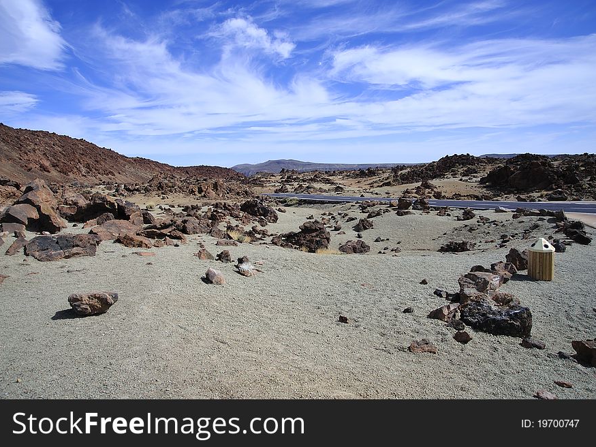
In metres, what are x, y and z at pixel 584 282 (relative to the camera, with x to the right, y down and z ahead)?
(6.38, 1.31, 9.03)

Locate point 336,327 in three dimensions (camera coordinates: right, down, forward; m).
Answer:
(0.66, 1.78, 6.95)

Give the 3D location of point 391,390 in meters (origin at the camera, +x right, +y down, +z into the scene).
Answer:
(1.11, 1.98, 4.80)

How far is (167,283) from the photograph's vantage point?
311 inches

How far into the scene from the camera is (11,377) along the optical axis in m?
4.46

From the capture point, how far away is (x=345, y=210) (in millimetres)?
28722

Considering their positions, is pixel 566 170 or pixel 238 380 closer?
pixel 238 380

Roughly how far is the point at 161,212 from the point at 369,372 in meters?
19.9

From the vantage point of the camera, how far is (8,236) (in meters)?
10.7

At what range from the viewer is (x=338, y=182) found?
60975 millimetres

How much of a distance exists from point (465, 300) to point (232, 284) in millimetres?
4663

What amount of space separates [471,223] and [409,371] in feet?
52.7

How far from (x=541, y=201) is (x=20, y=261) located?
32617 mm

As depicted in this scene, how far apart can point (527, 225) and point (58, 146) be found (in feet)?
202

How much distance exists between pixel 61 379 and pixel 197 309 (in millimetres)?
2682

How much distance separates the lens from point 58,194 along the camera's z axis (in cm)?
2653

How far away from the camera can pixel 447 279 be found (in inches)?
384

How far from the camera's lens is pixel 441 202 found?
31.5 metres

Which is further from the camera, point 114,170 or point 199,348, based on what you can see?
point 114,170
